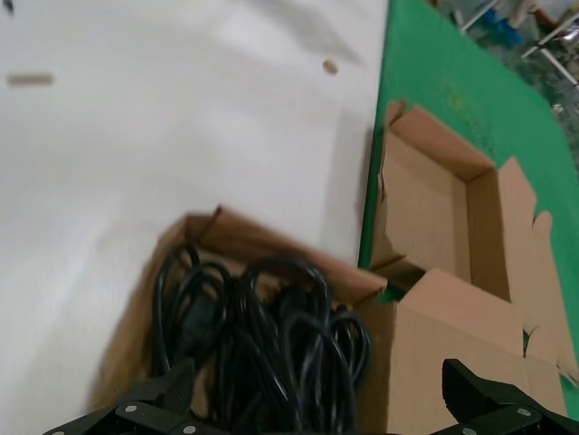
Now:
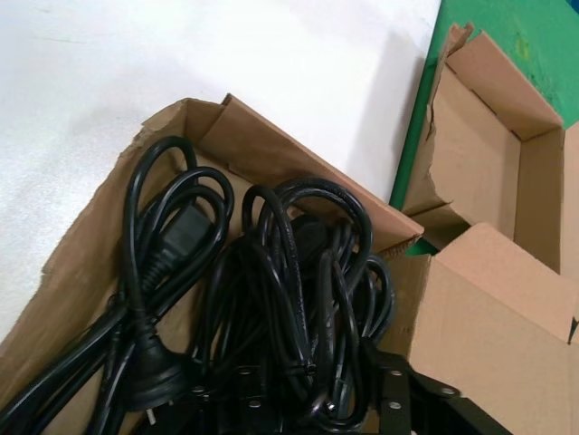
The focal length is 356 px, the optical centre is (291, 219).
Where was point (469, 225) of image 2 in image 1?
[424, 271]
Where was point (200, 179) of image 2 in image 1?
[203, 271]
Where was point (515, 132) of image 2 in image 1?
[458, 175]
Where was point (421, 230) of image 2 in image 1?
[385, 282]
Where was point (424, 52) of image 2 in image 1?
[372, 122]
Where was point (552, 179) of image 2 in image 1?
[493, 214]
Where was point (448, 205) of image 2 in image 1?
[404, 258]
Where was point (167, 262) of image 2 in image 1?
[187, 343]
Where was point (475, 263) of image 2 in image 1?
[433, 302]
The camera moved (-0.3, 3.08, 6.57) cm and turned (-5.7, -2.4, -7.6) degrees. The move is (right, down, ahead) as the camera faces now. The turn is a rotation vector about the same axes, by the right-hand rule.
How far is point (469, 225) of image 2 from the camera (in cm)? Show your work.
In image 1: (424, 271)
Lens distortion: small
With the camera's turn undone = (424, 271) rotated by (5.7, 2.4, 7.6) degrees = (434, 254)
Shift in x = 434 - 469 = -35 px
Pixels from centre = 434 - 291 = 143 px
Depth = (focal length · move right - pixels from centre · move ahead) / shift = (356 · (-0.3) - 143 · 6.57) / (-35) = (-106.8 - 939.51) / (-35) = -1046.31 / (-35) = 29.9 cm
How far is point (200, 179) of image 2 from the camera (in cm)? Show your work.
In image 1: (203, 271)
Lens distortion: small
With the camera's turn undone = (203, 271) rotated by (5.7, 2.4, 7.6) degrees = (216, 224)
Shift in y = 224 - 179 = 45 px
Pixels from centre = 224 - 219 = 5 px
Depth = (focal length · move down - pixels from centre · move ahead) / shift = (356 · 3.08 - 5 · 6.57) / 45 = (1096.48 - 32.85) / 45 = 1063.63 / 45 = 23.6 cm
